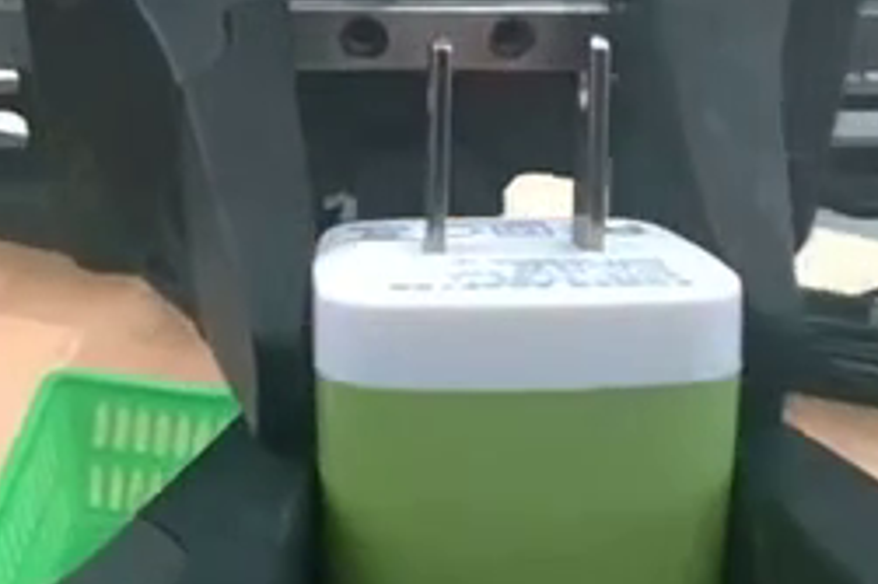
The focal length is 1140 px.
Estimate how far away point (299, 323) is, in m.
0.099
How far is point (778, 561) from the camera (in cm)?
8.3
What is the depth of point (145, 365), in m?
0.488
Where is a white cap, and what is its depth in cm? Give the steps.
Pixel: (501, 316)
Opposite edges: (316, 305), (739, 305)
Apparent size = 739 - 316 = 423 px
True size: about 3.2 cm
Distance from the camera = focal length * true size / apparent size = 1140 * 3.2 / 423 = 8.6 cm
